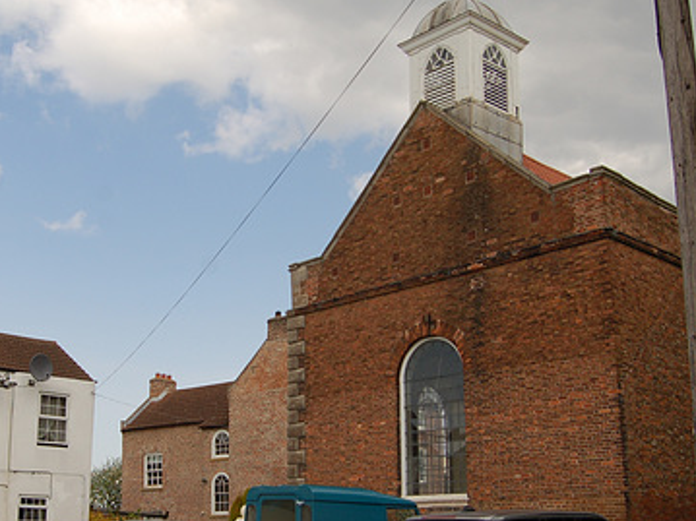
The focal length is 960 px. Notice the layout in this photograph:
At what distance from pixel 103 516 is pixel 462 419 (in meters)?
21.6

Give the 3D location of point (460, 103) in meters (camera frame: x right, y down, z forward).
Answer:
(2.44, -3.44, 21.55)

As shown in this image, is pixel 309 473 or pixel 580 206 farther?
pixel 309 473

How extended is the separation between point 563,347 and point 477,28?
344 inches

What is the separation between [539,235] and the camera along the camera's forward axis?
17.6m

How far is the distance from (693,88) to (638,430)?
31.8 feet

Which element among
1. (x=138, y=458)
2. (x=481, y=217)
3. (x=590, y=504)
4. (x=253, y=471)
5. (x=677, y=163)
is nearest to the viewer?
(x=677, y=163)

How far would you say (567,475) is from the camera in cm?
1631

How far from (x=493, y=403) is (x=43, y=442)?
17551 millimetres

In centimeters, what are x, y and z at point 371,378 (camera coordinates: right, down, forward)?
(47, 246, 1994)

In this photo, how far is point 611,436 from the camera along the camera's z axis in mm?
15826

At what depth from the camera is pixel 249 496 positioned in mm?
13291

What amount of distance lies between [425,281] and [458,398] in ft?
7.91

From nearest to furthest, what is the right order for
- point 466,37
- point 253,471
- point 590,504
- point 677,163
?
point 677,163, point 590,504, point 466,37, point 253,471

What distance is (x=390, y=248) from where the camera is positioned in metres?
20.3

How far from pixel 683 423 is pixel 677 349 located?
1320 millimetres

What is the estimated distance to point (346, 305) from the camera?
21.0m

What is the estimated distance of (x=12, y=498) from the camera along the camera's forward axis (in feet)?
93.2

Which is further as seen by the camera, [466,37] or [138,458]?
[138,458]

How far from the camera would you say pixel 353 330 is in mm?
20641

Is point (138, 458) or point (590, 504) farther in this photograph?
point (138, 458)

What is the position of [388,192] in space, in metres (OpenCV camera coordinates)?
(0.85, -1.44, 20.70)

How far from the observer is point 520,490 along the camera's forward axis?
16860 mm
